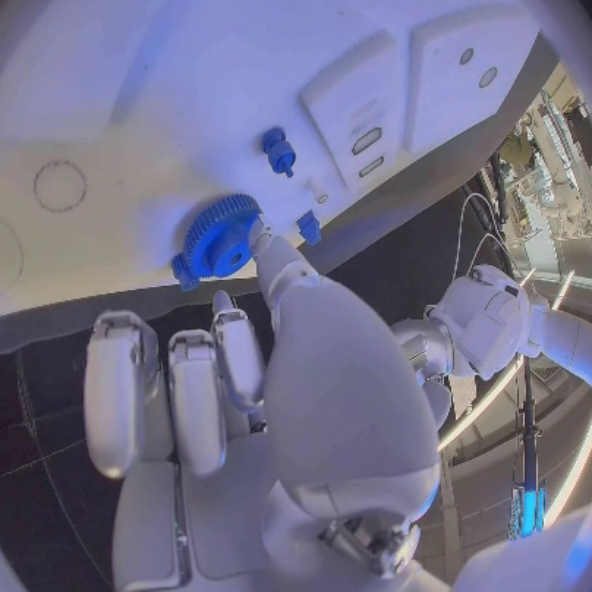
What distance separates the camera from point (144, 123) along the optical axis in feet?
0.167

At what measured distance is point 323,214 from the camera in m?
0.228

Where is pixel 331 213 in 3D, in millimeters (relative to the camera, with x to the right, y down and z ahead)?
(45, -83, 238)

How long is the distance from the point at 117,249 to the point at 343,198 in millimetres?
215

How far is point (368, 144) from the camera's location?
4.94 inches

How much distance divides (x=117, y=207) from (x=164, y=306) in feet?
0.550

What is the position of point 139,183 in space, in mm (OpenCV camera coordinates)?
(-73, -45, 71)

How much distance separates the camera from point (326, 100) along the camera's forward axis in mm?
81

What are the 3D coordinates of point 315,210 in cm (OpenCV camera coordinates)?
(2.2, -7.5, 20.9)

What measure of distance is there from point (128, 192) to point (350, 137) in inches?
5.12

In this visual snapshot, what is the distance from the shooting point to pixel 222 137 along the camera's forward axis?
0.080 m

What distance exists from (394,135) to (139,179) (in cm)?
17.1

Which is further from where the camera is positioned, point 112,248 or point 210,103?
point 112,248

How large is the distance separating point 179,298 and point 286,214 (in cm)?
15.2

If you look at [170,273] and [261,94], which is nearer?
[261,94]

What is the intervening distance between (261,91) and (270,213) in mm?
101

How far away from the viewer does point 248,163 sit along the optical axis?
105 mm

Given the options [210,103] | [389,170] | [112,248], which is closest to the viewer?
[210,103]

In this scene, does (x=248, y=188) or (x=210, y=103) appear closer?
(x=210, y=103)

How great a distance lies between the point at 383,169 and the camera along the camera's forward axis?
0.565ft

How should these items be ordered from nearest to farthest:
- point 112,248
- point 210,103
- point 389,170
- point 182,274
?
point 210,103 < point 112,248 < point 182,274 < point 389,170

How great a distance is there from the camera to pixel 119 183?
0.063 metres

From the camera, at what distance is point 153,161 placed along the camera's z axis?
0.067 metres
